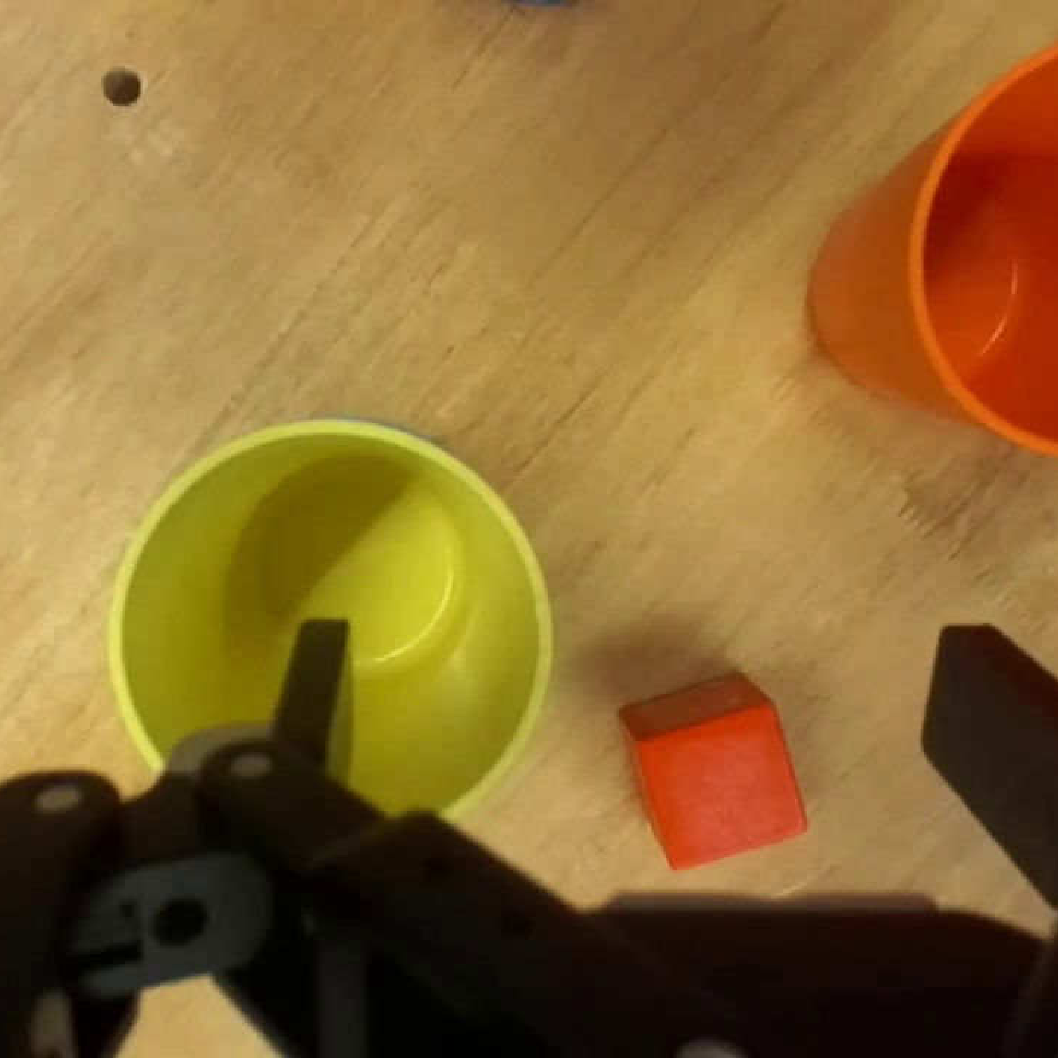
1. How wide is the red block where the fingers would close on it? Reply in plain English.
Width-wise, the red block comes in at 3.7 centimetres.
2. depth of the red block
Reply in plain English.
In camera coordinates, the red block has a depth of 26.7 centimetres.
